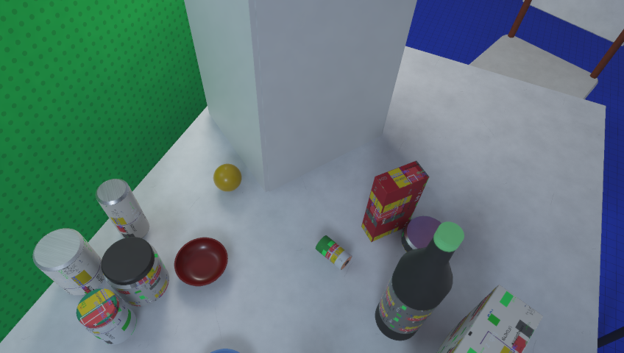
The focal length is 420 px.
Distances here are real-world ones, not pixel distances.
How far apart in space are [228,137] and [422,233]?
0.461 metres

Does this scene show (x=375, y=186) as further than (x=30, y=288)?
No

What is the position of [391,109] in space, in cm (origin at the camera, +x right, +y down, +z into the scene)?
(19.5, -16.2, 101.9)

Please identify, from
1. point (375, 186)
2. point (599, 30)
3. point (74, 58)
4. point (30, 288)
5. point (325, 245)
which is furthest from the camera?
point (599, 30)

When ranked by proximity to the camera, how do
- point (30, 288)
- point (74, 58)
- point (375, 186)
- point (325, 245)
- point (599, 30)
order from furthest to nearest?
1. point (599, 30)
2. point (30, 288)
3. point (74, 58)
4. point (325, 245)
5. point (375, 186)

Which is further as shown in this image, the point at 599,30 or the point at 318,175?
the point at 599,30

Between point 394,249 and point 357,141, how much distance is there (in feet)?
0.849

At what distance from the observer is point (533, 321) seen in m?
0.520

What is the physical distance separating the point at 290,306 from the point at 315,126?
1.080ft

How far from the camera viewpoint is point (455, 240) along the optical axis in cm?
47.0

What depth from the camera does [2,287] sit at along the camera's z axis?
3.046 feet

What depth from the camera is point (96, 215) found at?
1.130 m

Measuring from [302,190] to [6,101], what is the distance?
22.93 inches

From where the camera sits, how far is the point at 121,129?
1.100 metres

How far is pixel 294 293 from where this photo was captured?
0.736 metres

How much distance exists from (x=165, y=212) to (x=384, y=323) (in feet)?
1.517

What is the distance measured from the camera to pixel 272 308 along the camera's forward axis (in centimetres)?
71.9

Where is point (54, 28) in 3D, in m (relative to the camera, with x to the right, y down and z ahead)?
(-0.504, -0.291, 0.819)

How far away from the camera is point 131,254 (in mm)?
657

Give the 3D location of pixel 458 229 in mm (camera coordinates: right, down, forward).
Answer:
(168, 61, 479)

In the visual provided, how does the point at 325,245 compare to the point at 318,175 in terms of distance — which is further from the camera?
the point at 318,175

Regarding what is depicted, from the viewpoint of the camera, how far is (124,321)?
64.3cm

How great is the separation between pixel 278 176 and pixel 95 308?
39.0 centimetres
